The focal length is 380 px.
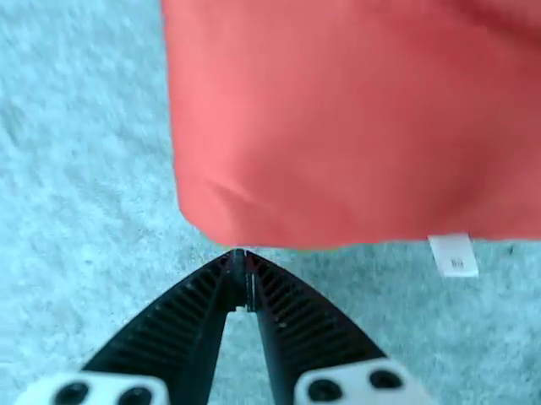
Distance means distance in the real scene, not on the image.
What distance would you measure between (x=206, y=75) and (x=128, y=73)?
36mm

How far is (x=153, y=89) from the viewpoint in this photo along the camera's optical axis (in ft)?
0.506

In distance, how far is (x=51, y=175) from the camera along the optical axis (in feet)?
0.550

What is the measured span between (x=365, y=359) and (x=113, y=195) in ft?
0.427

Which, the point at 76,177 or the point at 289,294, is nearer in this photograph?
the point at 289,294

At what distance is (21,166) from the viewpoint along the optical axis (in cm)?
16.6

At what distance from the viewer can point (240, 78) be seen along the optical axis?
0.137 meters

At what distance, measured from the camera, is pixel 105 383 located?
2.86 inches

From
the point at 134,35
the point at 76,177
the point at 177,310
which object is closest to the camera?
the point at 177,310

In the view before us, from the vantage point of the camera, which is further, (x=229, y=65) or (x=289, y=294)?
(x=229, y=65)

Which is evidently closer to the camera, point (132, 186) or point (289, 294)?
point (289, 294)

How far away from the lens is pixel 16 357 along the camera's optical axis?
20.6 centimetres

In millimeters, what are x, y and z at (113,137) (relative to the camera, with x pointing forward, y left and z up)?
(162, 61, 26)

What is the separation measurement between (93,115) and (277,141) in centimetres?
7.7

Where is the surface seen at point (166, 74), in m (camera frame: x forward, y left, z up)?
(0.152, 0.037, 0.049)

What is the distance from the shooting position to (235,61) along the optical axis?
13.5 cm

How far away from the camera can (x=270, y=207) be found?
15.2 centimetres

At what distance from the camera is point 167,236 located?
0.179m

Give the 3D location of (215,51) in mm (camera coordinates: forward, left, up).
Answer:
(135, 16, 52)

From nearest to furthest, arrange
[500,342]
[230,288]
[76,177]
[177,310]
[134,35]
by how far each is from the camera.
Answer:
1. [177,310]
2. [230,288]
3. [134,35]
4. [76,177]
5. [500,342]

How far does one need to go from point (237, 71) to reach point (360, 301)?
0.417 ft

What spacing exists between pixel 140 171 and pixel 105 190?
0.019m
